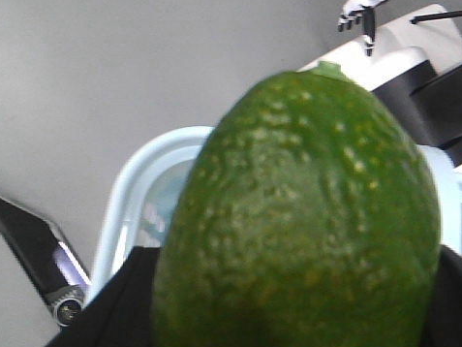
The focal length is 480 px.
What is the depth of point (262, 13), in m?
1.33
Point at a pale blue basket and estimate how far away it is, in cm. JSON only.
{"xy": [115, 216], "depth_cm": 28.6}
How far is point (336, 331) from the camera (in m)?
0.08
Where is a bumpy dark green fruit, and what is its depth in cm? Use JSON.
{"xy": [298, 216], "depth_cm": 8.2}
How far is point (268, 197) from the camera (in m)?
0.08
